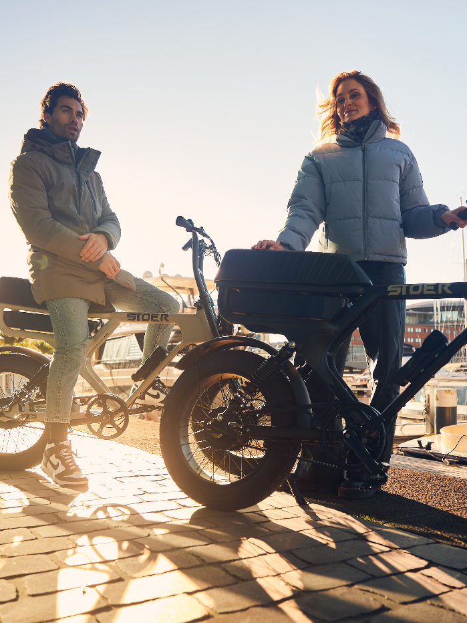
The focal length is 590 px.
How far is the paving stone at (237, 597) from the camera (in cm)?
170.1
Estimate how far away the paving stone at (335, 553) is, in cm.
212.1
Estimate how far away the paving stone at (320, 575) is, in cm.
185.9
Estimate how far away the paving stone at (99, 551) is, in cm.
207.0
